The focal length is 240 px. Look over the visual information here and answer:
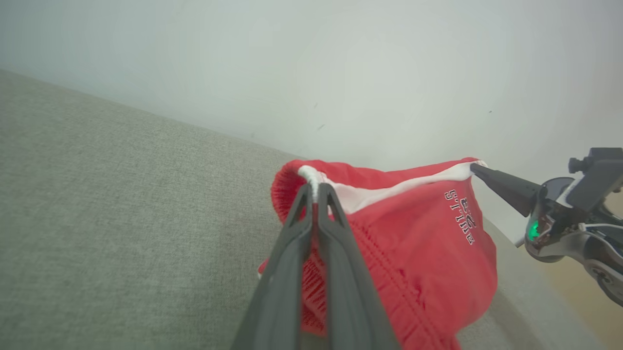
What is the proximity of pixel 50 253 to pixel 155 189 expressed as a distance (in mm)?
68

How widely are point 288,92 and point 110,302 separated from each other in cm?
37.2

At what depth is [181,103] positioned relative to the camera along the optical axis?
0.39m

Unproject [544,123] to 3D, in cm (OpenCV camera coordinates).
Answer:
(62.9, -12.2, 60.7)

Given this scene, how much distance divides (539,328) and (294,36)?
20.97 inches

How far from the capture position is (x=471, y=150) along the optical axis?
607 mm

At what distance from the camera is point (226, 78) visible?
38.1cm

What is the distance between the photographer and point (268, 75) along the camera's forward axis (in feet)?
1.29

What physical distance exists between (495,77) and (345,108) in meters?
0.34

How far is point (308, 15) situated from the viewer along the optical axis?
35.4 cm

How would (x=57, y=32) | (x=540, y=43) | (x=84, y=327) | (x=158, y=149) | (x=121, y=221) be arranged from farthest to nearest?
(x=540, y=43) → (x=57, y=32) → (x=158, y=149) → (x=121, y=221) → (x=84, y=327)

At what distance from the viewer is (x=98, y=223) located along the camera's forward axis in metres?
0.13

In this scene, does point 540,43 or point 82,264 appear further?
point 540,43

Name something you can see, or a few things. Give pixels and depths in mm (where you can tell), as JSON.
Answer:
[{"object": "garment", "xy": [418, 252]}, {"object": "pale wall", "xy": [340, 73], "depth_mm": 416}]

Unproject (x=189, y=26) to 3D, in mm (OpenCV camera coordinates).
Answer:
(-173, -202, 329)

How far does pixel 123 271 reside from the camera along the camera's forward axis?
119 millimetres

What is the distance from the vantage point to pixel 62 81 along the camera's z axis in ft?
1.08

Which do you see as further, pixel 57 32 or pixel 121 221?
pixel 57 32
